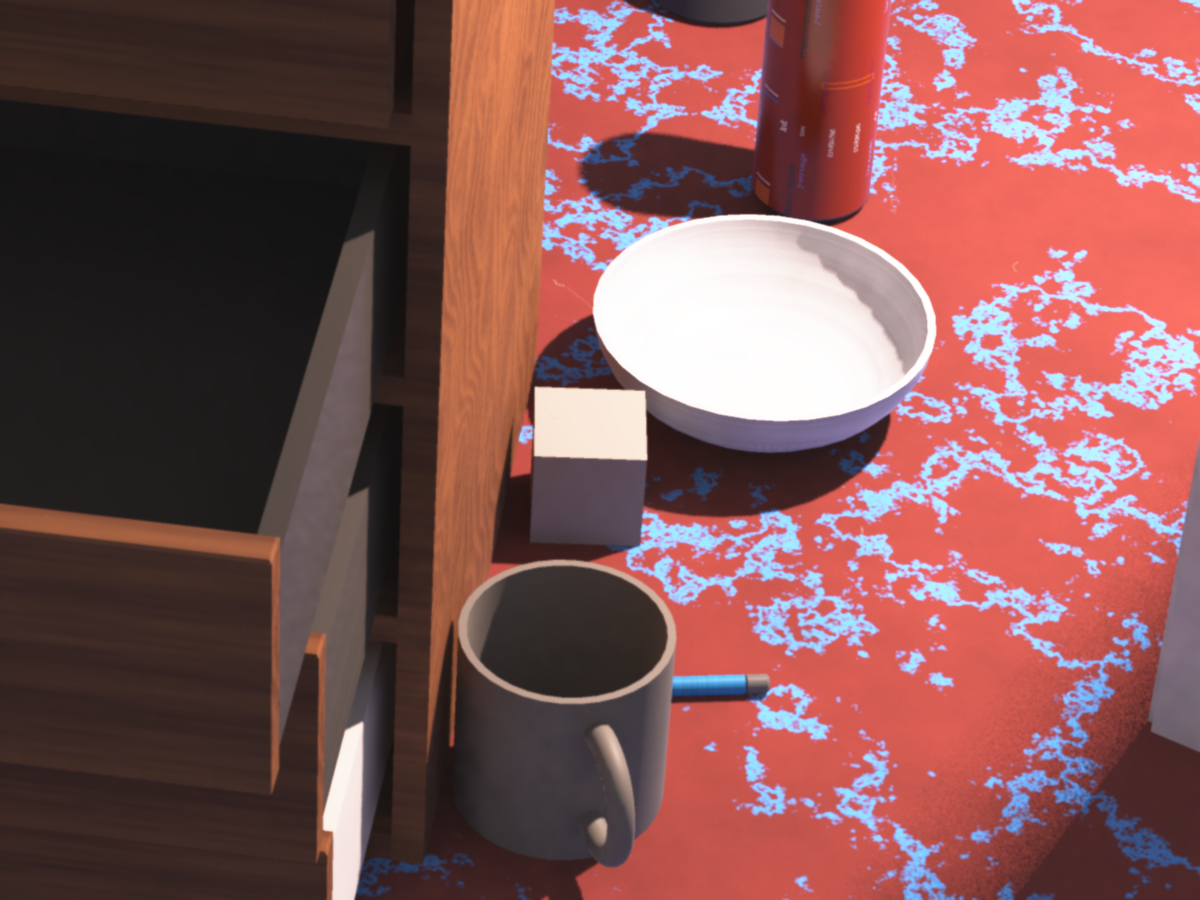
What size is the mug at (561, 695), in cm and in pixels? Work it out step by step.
True size ≈ 11.0 cm
Edges: (548, 859), (573, 560)
Size in the image = sqrt((573 - 548)^2 + (859 - 560)^2) = 300 px
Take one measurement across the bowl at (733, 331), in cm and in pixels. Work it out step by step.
True size ≈ 13.9 cm
Edges: (595, 324), (932, 343)
Size in the image = sqrt((932 - 595)^2 + (343 - 324)^2) = 338 px
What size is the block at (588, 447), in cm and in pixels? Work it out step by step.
True size ≈ 6.2 cm
Edges: (585, 543), (591, 389)
Size in the image = sqrt((591 - 585)^2 + (543 - 389)^2) = 154 px
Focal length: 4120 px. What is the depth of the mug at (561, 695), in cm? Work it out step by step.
Distance = focal length * true size / size in the image = 4120 * 11.0 / 300 = 151.1 cm
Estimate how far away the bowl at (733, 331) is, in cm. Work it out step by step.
Distance = focal length * true size / size in the image = 4120 * 13.9 / 338 = 169.4 cm
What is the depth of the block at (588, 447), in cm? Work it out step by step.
Distance = focal length * true size / size in the image = 4120 * 6.2 / 154 = 165.9 cm
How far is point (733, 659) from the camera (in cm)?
159.4
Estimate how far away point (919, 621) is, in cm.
161.7
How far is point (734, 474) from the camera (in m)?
1.684
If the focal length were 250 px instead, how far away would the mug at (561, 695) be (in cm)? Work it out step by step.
Distance = focal length * true size / size in the image = 250 * 11.0 / 300 = 9.2 cm
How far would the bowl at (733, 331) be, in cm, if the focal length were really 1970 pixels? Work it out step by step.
Distance = focal length * true size / size in the image = 1970 * 13.9 / 338 = 81.0 cm
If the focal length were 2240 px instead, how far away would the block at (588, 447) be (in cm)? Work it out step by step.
Distance = focal length * true size / size in the image = 2240 * 6.2 / 154 = 90.2 cm
